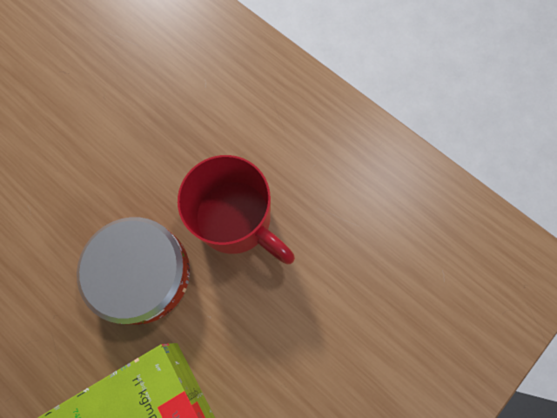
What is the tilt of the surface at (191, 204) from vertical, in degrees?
About 3 degrees

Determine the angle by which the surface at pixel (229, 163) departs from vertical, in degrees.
About 3 degrees

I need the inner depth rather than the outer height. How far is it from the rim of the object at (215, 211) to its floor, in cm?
About 5 centimetres

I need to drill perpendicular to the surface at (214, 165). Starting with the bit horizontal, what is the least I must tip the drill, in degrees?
About 3 degrees

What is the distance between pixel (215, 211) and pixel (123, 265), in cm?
About 9 centimetres

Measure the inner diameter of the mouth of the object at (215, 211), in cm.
About 7 centimetres

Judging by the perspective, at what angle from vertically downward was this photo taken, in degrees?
About 15 degrees

